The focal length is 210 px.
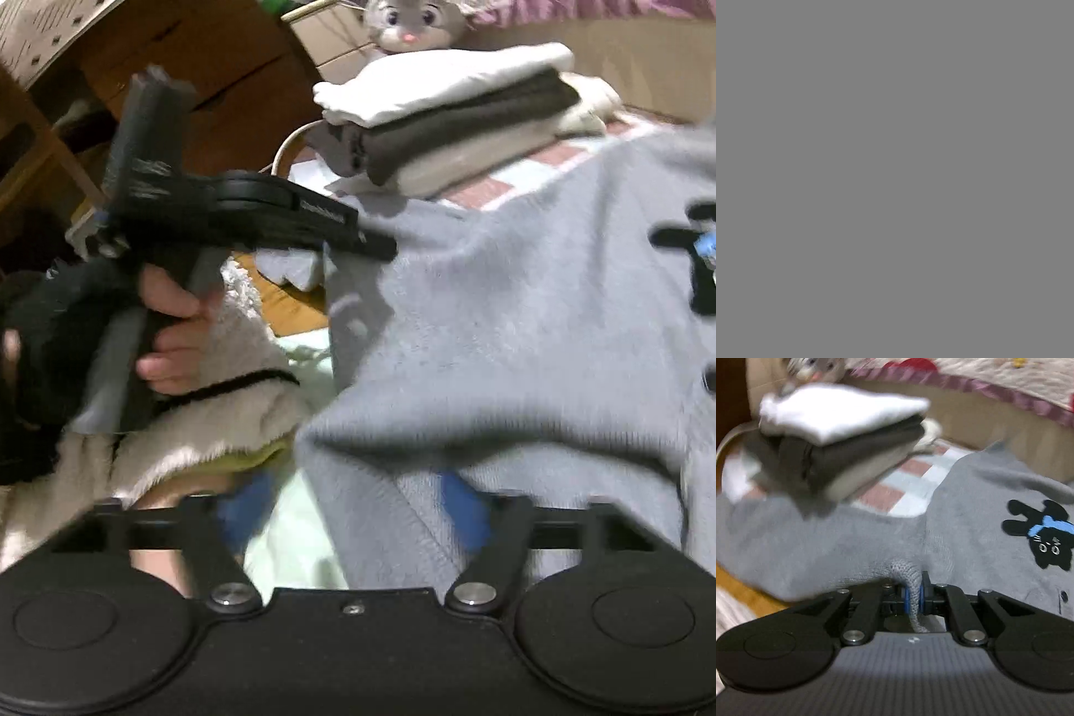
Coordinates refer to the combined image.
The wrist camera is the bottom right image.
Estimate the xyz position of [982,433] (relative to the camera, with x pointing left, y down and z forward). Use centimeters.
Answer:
(-25.7, -31.0, 52.0)

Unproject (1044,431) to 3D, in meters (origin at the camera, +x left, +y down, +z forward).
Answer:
(-0.410, -0.292, 0.400)

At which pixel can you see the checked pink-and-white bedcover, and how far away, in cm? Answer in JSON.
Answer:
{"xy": [910, 487], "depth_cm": 36.8}

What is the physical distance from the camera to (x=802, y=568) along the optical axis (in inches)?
9.14

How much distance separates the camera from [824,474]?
0.272m

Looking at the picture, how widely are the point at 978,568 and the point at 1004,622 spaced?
21.7 cm

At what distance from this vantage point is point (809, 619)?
0.069 m

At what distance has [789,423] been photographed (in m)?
0.239

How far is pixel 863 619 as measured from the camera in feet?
0.240

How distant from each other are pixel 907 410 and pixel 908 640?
404 mm

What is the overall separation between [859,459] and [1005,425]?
1.456 feet

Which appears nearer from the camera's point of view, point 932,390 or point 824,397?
point 824,397

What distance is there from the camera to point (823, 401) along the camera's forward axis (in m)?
0.252

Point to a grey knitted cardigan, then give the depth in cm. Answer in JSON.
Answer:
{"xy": [979, 523], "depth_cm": 31.8}

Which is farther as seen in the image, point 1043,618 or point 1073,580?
point 1073,580

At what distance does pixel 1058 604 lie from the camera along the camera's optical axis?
230mm

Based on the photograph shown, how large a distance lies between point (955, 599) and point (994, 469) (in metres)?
0.411

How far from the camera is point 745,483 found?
12.53 inches

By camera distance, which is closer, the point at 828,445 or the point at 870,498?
the point at 828,445
